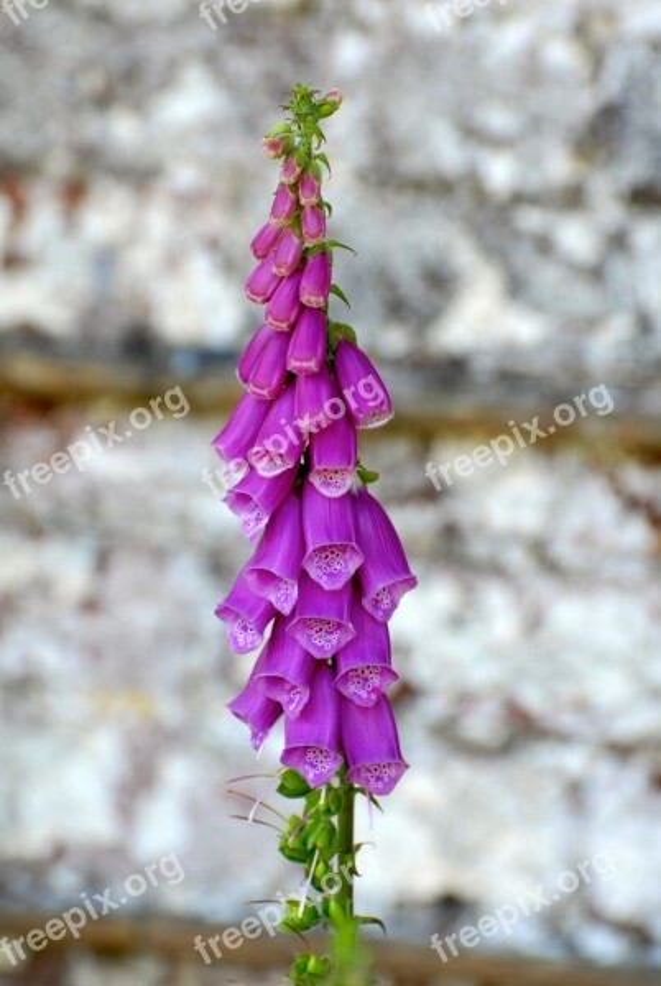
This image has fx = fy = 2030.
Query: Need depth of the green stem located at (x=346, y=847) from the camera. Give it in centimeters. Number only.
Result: 71
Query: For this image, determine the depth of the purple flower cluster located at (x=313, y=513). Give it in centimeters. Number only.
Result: 74
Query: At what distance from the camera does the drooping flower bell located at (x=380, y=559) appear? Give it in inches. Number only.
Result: 29
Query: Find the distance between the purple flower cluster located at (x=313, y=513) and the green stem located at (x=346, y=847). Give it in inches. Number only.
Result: 5
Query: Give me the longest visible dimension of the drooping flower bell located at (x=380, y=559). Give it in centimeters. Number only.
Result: 5
